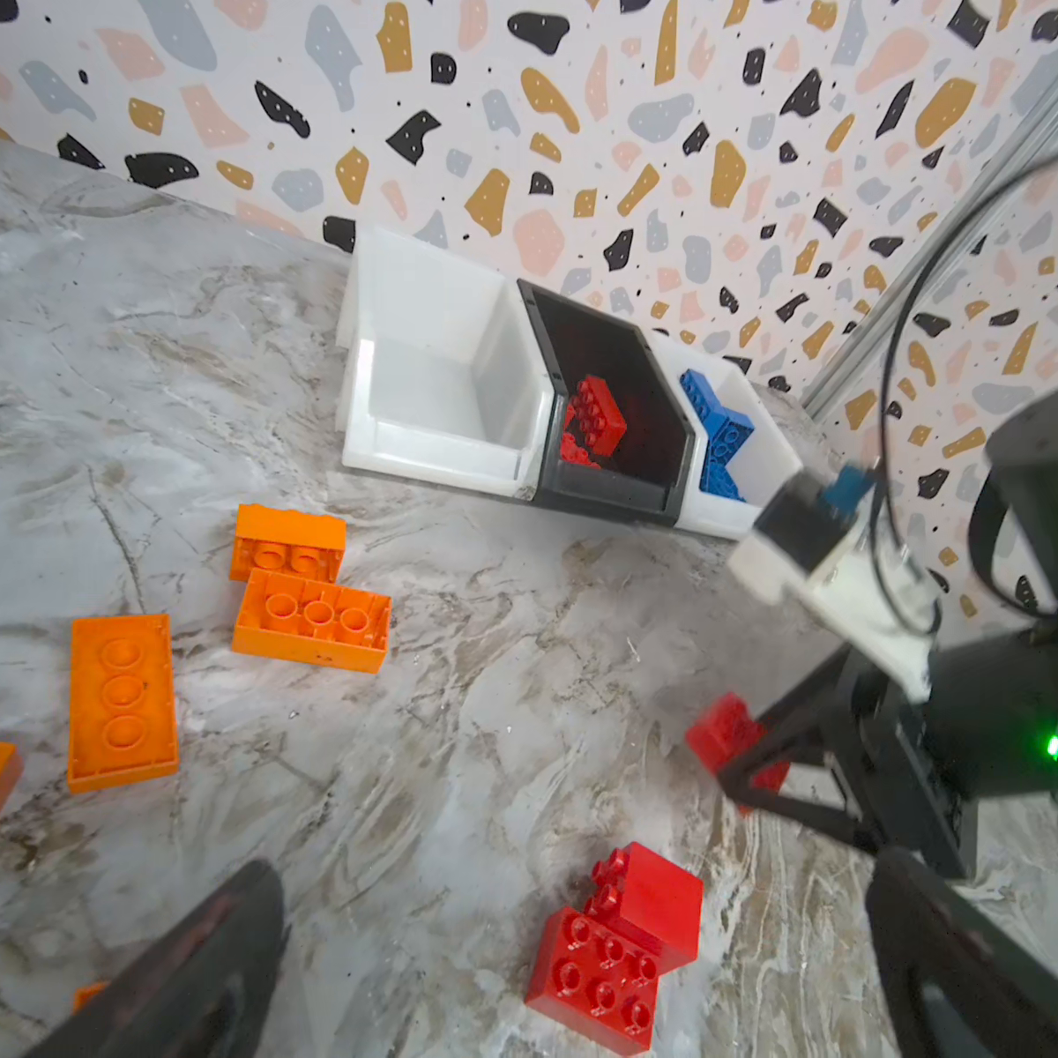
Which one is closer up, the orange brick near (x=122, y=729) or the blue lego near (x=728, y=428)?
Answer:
Looks like the orange brick.
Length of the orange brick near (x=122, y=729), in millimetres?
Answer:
65 mm.
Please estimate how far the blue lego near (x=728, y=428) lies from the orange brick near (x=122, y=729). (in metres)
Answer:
0.470 m
